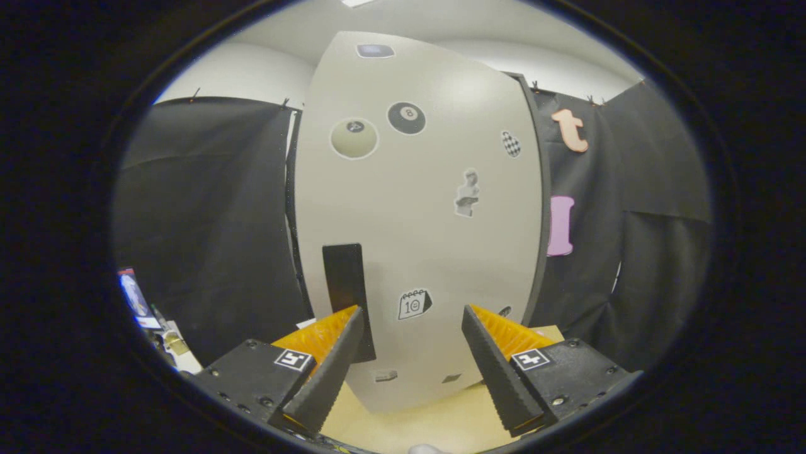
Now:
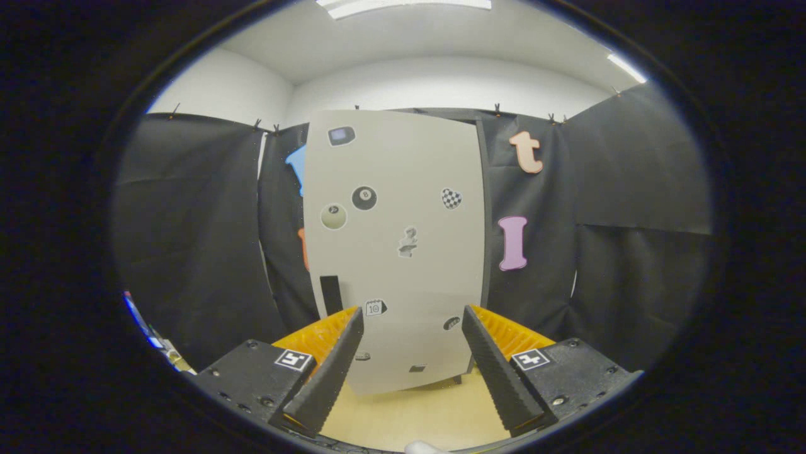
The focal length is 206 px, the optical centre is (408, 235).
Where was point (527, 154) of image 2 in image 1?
[571, 132]
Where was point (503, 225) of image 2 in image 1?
[552, 204]
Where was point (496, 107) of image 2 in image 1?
[534, 84]
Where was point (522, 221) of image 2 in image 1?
[570, 201]
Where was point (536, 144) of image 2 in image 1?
[579, 122]
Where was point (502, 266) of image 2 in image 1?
[548, 251]
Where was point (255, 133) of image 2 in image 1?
[283, 112]
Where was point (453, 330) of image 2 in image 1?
hidden
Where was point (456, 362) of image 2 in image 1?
hidden
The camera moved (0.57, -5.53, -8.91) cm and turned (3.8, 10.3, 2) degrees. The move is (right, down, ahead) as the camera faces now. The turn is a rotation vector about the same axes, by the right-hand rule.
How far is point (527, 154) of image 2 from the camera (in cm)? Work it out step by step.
Same point in image 1: (571, 132)
Lens distortion: too large to triangulate
Depth ≈ 85.6 cm
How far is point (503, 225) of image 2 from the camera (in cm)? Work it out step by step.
Same point in image 1: (552, 204)
Lens distortion: too large to triangulate
Depth ≈ 91.3 cm
